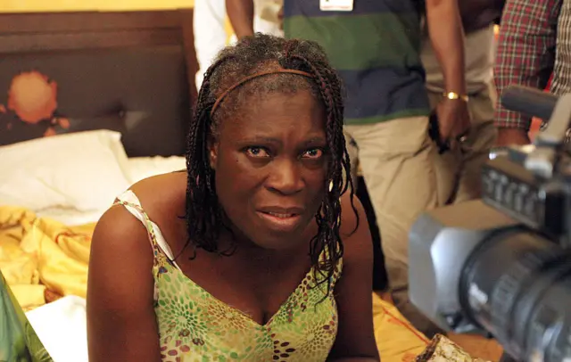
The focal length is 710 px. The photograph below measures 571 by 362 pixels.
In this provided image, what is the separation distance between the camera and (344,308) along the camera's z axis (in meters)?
1.33

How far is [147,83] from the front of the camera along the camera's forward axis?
2811 millimetres

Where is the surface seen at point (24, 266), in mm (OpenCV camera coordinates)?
(-698, 228, 1910)

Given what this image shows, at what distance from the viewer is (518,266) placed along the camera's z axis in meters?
0.48

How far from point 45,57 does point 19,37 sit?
13 centimetres

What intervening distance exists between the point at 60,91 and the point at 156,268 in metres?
1.73

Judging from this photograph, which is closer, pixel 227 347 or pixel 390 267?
pixel 227 347

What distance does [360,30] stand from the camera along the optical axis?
6.38ft

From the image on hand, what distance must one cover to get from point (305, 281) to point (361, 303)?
5.6 inches

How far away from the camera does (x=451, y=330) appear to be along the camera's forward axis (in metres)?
0.53

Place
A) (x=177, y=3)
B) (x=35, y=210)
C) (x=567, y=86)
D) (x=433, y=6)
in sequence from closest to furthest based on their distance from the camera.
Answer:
(x=567, y=86) < (x=433, y=6) < (x=35, y=210) < (x=177, y=3)

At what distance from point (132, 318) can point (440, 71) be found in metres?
1.43

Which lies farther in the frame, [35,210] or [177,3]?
[177,3]

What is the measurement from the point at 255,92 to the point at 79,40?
1.89 meters

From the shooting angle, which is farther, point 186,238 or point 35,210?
point 35,210

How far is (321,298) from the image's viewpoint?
1.27m

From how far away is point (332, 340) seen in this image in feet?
4.23

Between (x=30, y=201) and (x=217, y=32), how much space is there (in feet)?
2.80

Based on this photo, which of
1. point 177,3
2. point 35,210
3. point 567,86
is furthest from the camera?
point 177,3

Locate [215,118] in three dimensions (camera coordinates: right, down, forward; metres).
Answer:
(-0.11, -0.10, 1.10)

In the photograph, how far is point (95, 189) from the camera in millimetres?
2441

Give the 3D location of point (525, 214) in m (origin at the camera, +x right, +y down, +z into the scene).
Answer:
(0.15, 0.02, 0.46)

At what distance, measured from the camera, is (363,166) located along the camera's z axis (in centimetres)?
212
